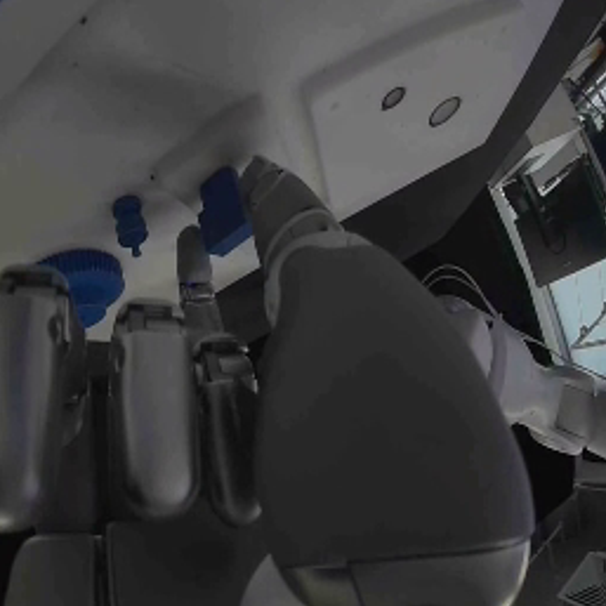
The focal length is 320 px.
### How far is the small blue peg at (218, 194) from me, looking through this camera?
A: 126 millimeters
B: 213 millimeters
A

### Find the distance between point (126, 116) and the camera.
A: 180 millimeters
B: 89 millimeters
B

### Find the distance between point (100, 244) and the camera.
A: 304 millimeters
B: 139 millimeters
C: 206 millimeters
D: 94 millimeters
B

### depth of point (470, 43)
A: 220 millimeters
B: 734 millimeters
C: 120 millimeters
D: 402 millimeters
C

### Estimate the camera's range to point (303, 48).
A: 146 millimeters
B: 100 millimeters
B

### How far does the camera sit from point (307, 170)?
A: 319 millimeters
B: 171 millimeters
B

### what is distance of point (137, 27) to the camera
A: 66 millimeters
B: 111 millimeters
A

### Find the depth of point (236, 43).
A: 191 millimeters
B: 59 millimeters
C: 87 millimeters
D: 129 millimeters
C

